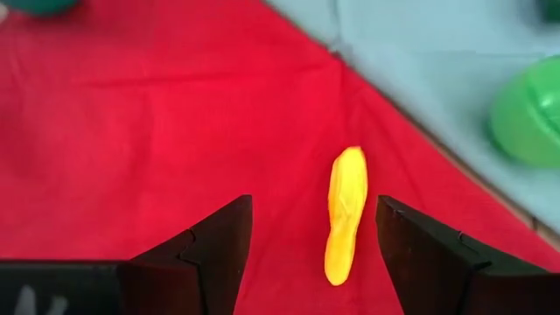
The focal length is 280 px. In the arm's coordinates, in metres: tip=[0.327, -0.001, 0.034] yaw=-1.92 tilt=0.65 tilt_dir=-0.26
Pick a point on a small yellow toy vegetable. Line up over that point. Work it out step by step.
Small yellow toy vegetable: at (344, 214)
Spot straight below the gripper: (307, 218)
Error right in the picture ≈ 0.017 m
Error up in the picture ≈ 0.000 m
Picture right, in the arm's axes = (cos(yaw), sin(yaw)) = (cos(-1.92), sin(-1.92)) = (-0.342, -0.940)
Picture up, in the arm's axes = (-sin(yaw), cos(yaw)) = (0.940, -0.342)
Move = error right * picture right + error up * picture up = 0.017 * (-0.342, -0.940) + 0.000 * (0.940, -0.342) = (-0.006, -0.016) m
New position = tip + move = (0.327, -0.001) + (-0.006, -0.016) = (0.321, -0.017) m
Length of the move = sqrt((-0.006)^2 + (-0.016)^2) = 0.017 m
Lined up before moving (within 0.02 m)? 0.017 < 0.02, so yes
